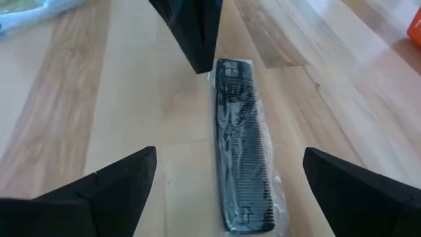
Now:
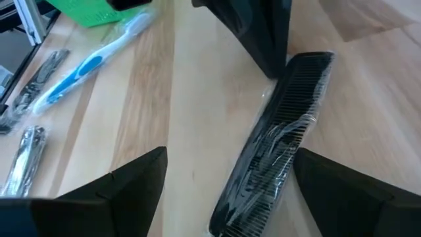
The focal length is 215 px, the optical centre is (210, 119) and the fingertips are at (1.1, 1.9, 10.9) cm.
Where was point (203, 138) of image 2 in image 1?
[135, 134]
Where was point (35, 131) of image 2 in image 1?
out of view
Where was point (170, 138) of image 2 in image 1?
[94, 132]
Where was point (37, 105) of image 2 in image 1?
out of view
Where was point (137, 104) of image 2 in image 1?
[51, 90]
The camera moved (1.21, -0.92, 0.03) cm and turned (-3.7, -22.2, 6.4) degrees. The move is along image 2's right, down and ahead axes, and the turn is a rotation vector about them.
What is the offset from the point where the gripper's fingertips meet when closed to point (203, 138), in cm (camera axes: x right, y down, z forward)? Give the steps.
Match in image 1: (135, 134)
Lens distortion: small
Corrected for the turn = (135, 134) rotated by (3.7, 22.2, -6.4) degrees = (222, 123)
Parallax in x = 222 - 203 = 19 px
Pixels from centre = 222 - 210 = 12 px
Depth = (focal length · move right - pixels from centre · move ahead) / parallax = (215 · 1.21 - 12 · 0.03) / 19 = (260.15 - 0.36) / 19 = 259.79 / 19 = 13.7 cm
Right of the camera = (x - centre x) · depth / focal length = (203 - 210) · 13.7 / 215 = -0.4 cm
Down from the camera = (y - centre y) · depth / focal length = (138 - 119) · 13.7 / 215 = 1.2 cm
From the fingertips = (right, down, depth) - fingertips = (-0.4, 1.2, 13.7) - (1.1, 1.9, 10.9) = (-1.5, -0.7, 2.8) cm
Would the fingertips close on that exact spot? no
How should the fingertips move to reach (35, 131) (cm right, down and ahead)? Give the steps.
Match in image 1: out of view, so can't triangulate
Depth ≈ 18.6 cm
Right of the camera ≈ -15.3 cm
Down from the camera ≈ 1.1 cm
From the fingertips = (right, down, depth) - fingertips = (-15.3, 1.1, 18.6) - (1.1, 1.9, 10.9) = (-16.4, -0.8, 7.7) cm
Would the fingertips close on that exact spot? no
